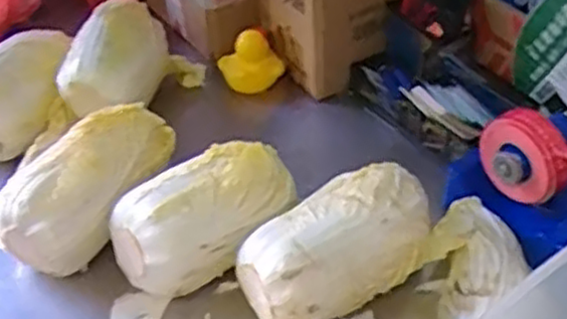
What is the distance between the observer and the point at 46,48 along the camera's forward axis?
80.2cm

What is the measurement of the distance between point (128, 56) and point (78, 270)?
24.3 centimetres

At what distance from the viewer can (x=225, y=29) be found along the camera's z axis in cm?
89.7

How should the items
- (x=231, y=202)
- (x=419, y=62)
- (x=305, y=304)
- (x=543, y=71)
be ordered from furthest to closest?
1. (x=419, y=62)
2. (x=543, y=71)
3. (x=231, y=202)
4. (x=305, y=304)

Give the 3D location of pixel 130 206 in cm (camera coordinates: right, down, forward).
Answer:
(-13.2, 4.1, 65.6)

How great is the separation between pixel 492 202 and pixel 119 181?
0.339 meters

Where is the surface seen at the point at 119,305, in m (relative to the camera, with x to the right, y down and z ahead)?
(-0.146, 0.130, 0.677)

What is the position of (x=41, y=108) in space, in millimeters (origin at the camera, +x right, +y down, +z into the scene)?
(-252, -53, 790)

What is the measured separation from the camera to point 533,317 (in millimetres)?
524

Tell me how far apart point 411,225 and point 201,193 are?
0.179m

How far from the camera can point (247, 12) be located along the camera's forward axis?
0.896 m

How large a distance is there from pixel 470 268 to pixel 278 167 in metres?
0.190

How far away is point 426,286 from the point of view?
667 millimetres

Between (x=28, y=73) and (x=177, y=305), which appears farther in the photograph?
(x=28, y=73)

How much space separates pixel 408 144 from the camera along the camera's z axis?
0.819 m

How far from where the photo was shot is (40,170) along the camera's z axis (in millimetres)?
678

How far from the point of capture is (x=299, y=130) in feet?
2.783

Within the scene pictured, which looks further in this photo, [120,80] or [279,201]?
[120,80]

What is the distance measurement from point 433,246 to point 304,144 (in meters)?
0.221

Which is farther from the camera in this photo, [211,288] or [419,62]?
[419,62]

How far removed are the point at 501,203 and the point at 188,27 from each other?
0.444 metres

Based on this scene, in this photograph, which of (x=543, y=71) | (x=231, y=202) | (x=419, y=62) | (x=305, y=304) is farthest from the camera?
(x=419, y=62)

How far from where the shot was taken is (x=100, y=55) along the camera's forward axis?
2.656 ft
